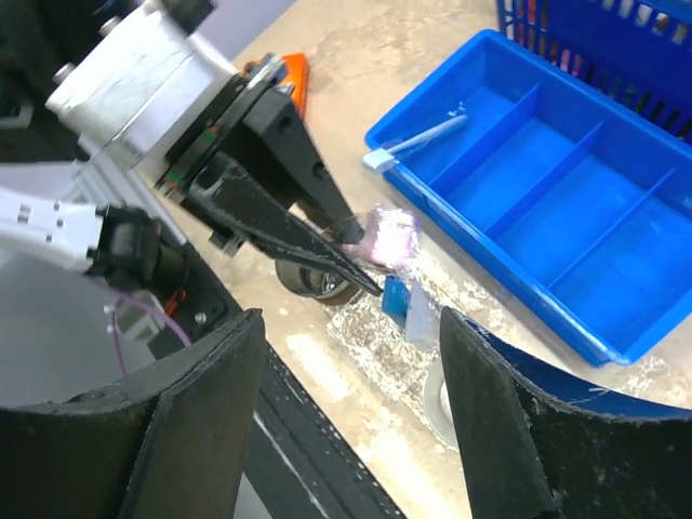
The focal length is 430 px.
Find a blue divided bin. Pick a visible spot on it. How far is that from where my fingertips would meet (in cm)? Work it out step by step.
Where the fingertips would meet: at (350, 317), depth ≈ 14.9 cm
Blue divided bin: at (558, 188), depth ≈ 48.6 cm
Ahead = object depth − fingertip depth = 48.6 − 14.9 = 33.7 cm
Right of the fingertips ≈ 23.6 cm
Down from the fingertips ≈ -10.7 cm
Total distance = √(ahead² + right² + down²) = √(33.7² + 23.6² + (-10.7)²) = 42.5 cm
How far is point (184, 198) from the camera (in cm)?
18.2
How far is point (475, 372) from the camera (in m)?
0.104
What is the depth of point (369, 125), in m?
0.589
